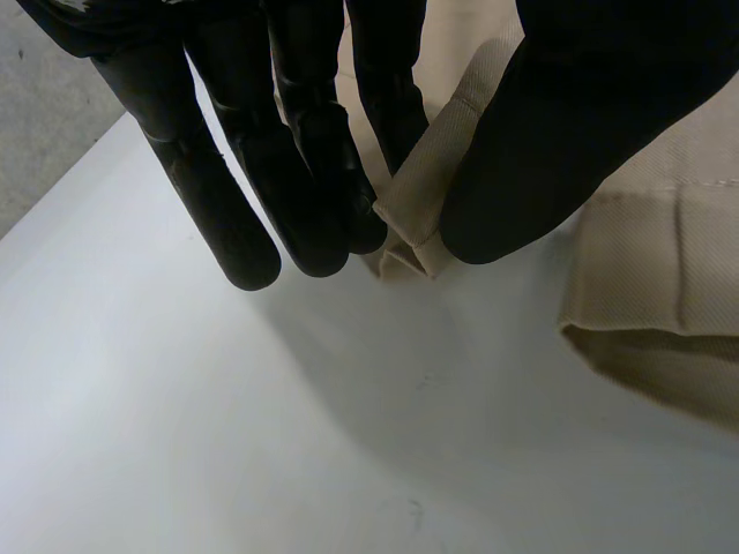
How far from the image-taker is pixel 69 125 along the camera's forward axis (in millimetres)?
503

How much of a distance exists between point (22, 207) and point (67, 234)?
19.5cm

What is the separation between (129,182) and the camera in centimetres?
36.1

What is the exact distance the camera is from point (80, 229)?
1.191 ft

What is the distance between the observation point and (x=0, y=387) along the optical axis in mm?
266

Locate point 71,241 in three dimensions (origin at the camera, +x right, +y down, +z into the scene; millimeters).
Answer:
(-237, -31, 356)

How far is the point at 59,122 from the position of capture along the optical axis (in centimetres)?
49.7

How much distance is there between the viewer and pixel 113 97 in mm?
518

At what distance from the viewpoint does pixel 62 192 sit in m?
0.47

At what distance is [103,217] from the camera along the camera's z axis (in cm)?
34.5

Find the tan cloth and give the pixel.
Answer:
(418, 212)

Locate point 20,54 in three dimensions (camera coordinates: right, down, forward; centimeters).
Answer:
(-35.7, -23.0, 45.8)

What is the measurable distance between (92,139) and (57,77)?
6.7 centimetres
